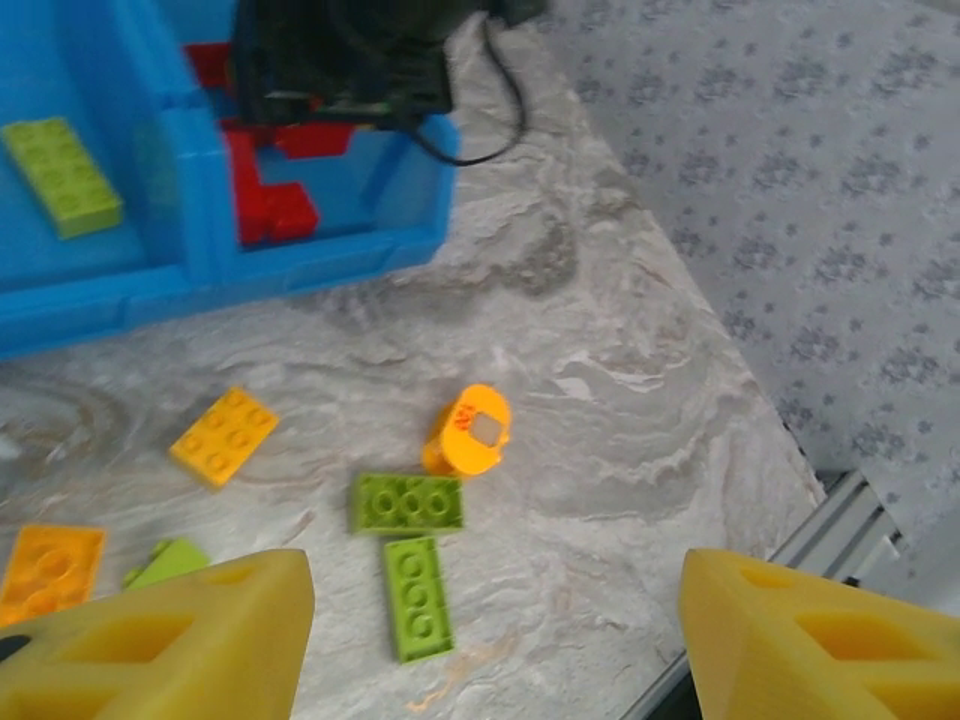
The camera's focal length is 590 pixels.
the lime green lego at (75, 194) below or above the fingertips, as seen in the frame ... above
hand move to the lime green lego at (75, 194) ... 22.8 cm to the left, then 1.7 cm up, then 25.3 cm forward
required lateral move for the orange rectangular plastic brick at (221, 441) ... left
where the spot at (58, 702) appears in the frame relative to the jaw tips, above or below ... below
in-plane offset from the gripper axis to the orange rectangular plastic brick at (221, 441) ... 14.2 cm to the left, then 9.8 cm down
